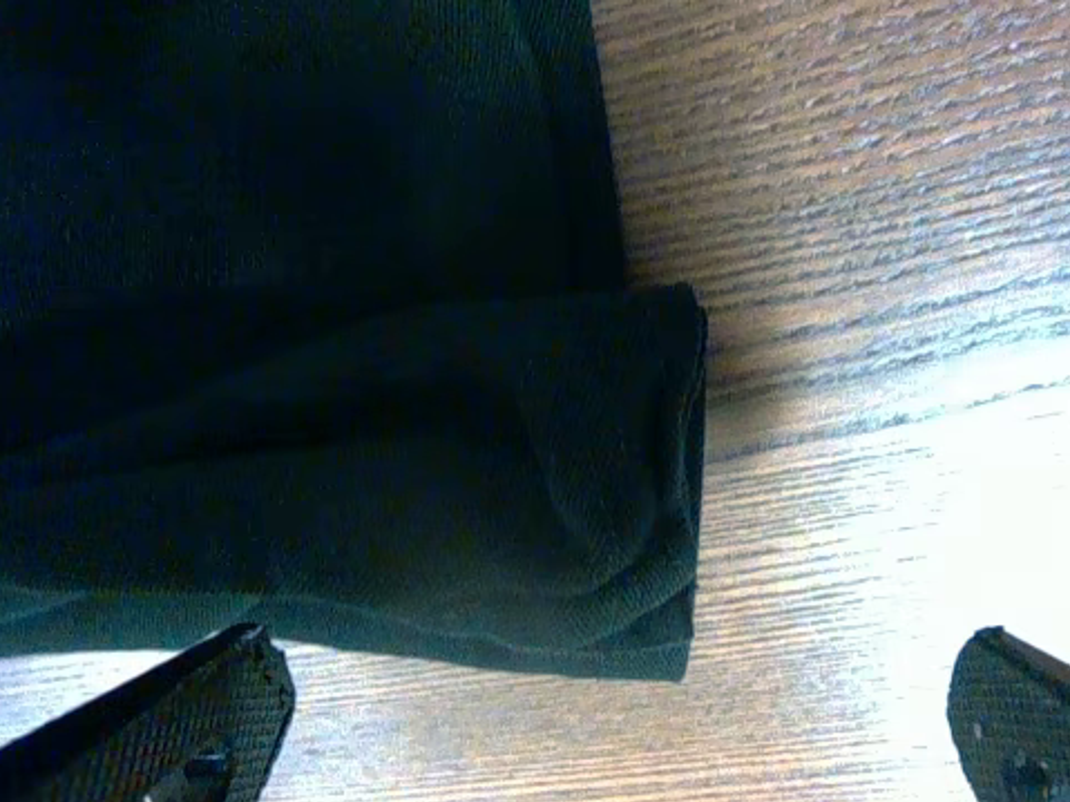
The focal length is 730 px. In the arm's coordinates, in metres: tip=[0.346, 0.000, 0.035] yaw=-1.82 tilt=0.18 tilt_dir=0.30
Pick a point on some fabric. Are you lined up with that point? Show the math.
Fabric: at (307, 392)
Going straight down, the gripper lands at: (633, 558)
Gap right in the picture ~ -0.060 m
Gap up in the picture ~ 0.025 m
Picture right, in the arm's axes = (cos(yaw), sin(yaw)) = (cos(-1.82), sin(-1.82)) = (-0.247, -0.969)
Picture up, in the arm's axes = (-sin(yaw), cos(yaw)) = (0.969, -0.247)
Move = gap right * picture right + gap up * picture up = -0.060 * (-0.247, -0.969) + 0.025 * (0.969, -0.247) = (0.039, 0.052) m
Target = tip + move = (0.346, 0.000) + (0.039, 0.052) = (0.385, 0.052) m
Length of the move = sqrt(0.039**2 + 0.052**2) = 0.065 m
Lined up (within 0.02 m)? 0.065 >= 0.02, so no
